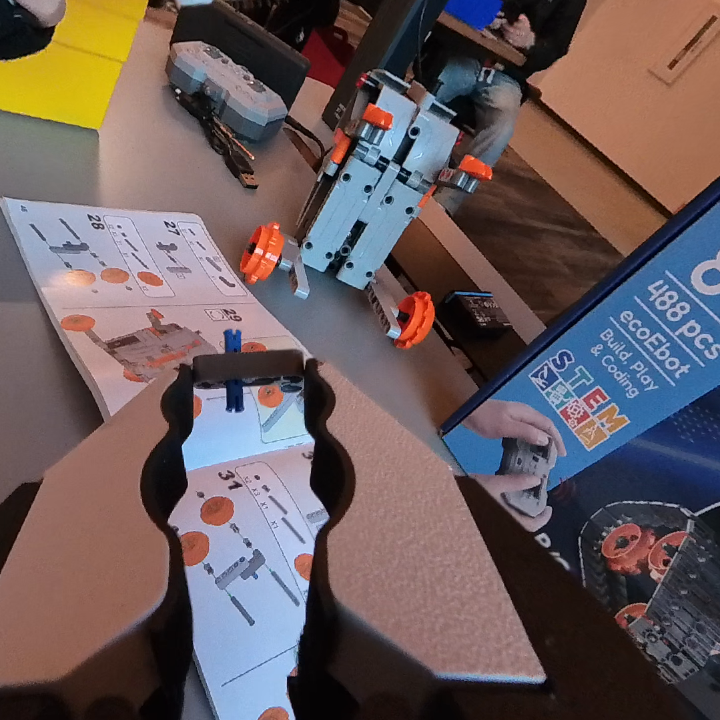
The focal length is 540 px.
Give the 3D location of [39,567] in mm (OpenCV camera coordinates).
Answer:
(-46, 30, 67)

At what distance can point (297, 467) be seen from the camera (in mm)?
253

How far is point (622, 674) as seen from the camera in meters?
0.068

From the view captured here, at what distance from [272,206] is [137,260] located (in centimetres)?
16.2

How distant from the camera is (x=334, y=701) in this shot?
0.612ft

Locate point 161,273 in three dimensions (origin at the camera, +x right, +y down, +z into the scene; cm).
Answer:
(-11.5, -4.8, 29.7)

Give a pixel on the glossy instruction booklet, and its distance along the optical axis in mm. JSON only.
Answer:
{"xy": [129, 289], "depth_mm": 272}

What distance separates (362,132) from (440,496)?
26.2cm

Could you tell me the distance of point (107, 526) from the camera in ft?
0.250

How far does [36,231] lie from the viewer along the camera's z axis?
26.3cm

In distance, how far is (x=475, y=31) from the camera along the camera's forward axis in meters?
2.197

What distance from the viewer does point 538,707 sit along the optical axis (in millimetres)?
62

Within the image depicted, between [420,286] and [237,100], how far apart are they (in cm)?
21.6

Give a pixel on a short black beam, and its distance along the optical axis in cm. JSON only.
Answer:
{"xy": [245, 366], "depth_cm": 14.6}

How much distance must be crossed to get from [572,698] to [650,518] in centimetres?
23.1

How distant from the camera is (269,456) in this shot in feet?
0.822
